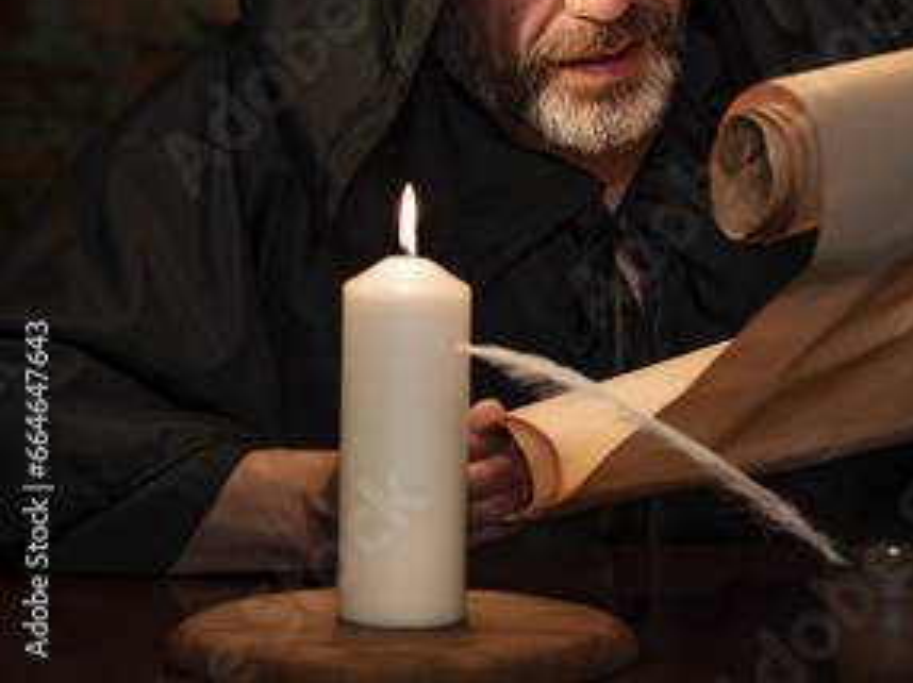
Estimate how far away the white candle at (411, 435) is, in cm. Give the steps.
Opposite edges: (408, 184), (400, 628)
Physical size ≈ 23.1 cm
Size in the image = √((408 − 400)² + (628 − 184)²) = 444 px
Focal length ≈ 3870 px
Depth = focal length × physical size / size in the image = 3870 × 23.1 / 444 = 201.3 cm
